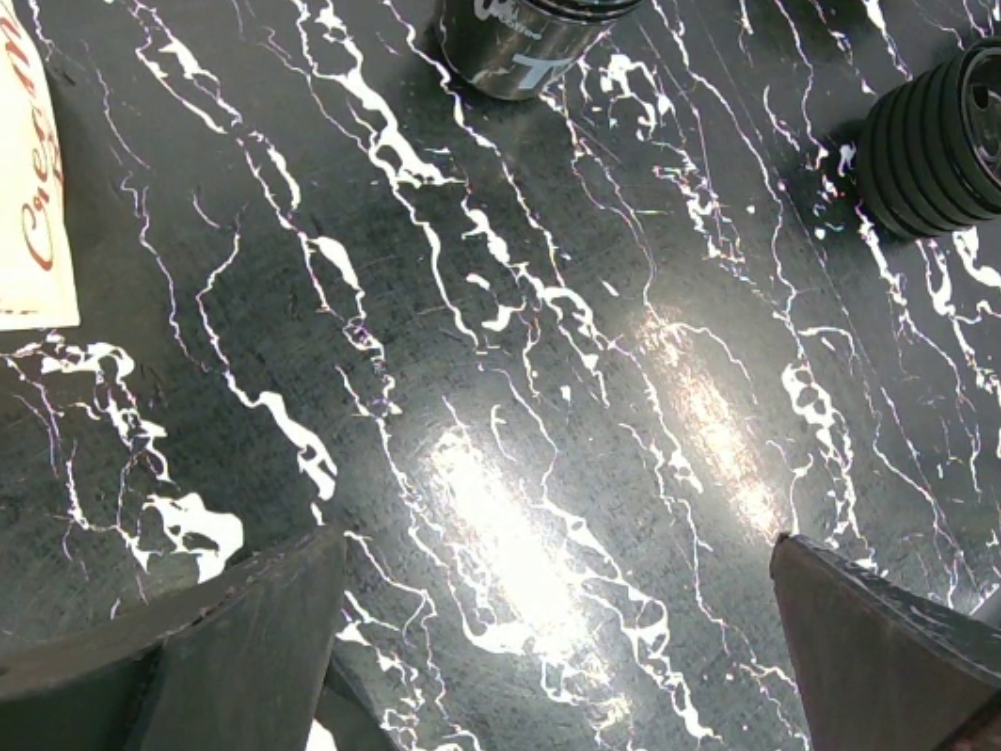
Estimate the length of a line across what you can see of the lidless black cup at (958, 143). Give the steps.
Actual size ≈ 8.3 cm
Edge pixels: (933, 68), (983, 218)
Size in the image = sqrt((983 - 933)^2 + (218 - 68)^2) = 158 px
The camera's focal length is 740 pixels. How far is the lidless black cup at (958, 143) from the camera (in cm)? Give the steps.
Distance = focal length * actual size / size in the image = 740 * 8.3 / 158 = 38.9 cm
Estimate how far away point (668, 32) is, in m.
0.395
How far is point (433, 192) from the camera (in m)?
0.343
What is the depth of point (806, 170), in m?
0.426
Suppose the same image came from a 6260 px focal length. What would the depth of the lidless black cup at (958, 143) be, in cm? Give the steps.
Distance = focal length * actual size / size in the image = 6260 * 8.3 / 158 = 328.8 cm
